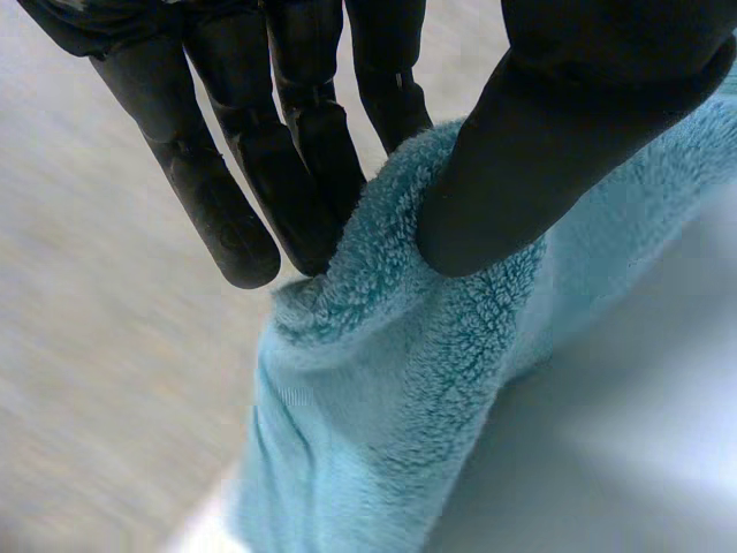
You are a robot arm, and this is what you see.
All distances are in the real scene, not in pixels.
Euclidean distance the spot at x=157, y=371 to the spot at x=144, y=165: 282 mm.
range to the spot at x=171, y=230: 623 mm.
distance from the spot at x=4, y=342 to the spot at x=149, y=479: 253 mm.
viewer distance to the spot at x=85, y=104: 594 mm.
